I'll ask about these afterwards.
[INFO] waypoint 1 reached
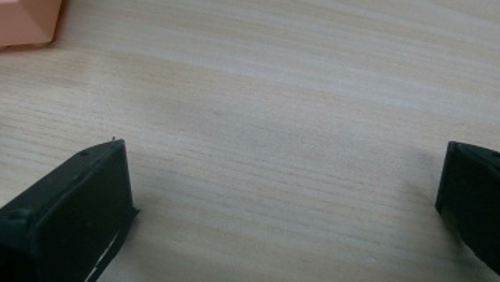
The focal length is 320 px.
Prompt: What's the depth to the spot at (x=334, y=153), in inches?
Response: Approx. 4.1 inches.

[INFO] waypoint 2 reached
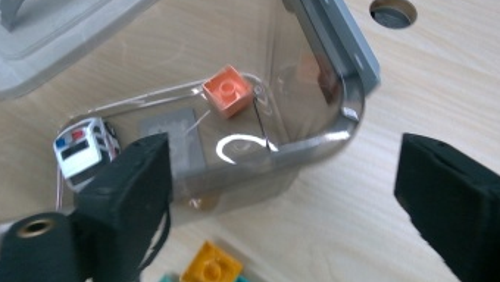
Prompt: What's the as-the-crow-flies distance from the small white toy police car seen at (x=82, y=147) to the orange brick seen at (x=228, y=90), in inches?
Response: Approx. 4.8 inches.

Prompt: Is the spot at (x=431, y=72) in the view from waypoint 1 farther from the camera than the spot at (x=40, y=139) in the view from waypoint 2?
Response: No.

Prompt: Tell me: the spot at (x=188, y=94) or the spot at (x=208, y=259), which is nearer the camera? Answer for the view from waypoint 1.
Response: The spot at (x=208, y=259).

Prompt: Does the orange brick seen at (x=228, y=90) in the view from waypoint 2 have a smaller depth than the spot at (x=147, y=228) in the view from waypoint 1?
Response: No.

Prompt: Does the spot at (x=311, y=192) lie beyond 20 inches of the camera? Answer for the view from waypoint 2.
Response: No.

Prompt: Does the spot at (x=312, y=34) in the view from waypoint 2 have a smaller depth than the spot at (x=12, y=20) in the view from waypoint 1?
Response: No.

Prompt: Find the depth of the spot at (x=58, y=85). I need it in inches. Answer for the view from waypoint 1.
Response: Approx. 4.7 inches.

